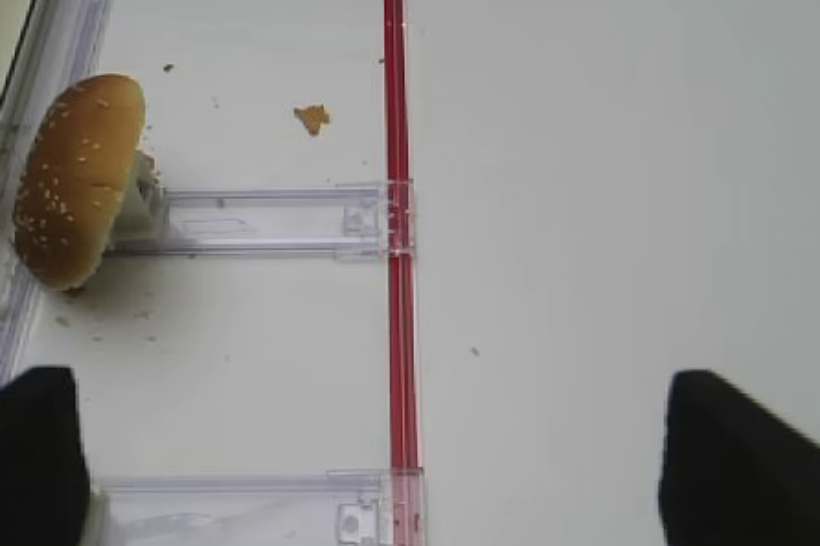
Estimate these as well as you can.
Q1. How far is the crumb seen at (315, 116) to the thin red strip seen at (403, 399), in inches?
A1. 6.1

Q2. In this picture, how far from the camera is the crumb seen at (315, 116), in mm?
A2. 445

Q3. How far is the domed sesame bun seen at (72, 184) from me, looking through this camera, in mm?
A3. 325

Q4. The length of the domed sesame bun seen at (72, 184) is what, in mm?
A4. 84

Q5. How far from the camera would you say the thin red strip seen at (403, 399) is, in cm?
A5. 35.5

